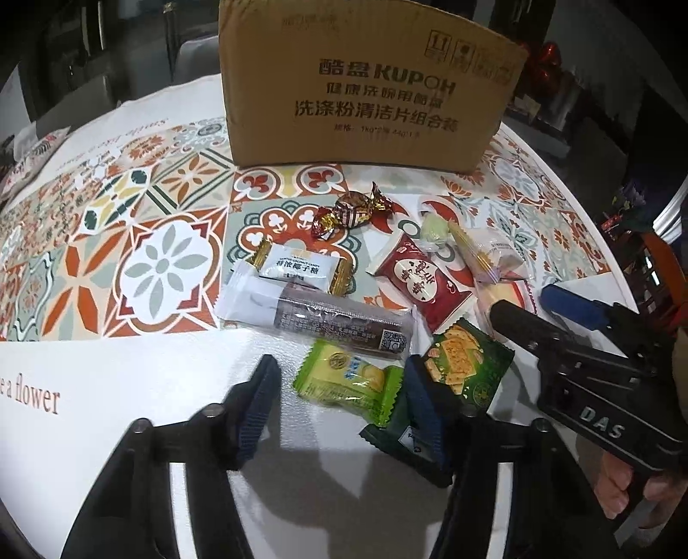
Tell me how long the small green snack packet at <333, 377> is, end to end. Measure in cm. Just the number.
4.6
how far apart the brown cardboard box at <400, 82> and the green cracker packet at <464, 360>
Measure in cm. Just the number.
18.8
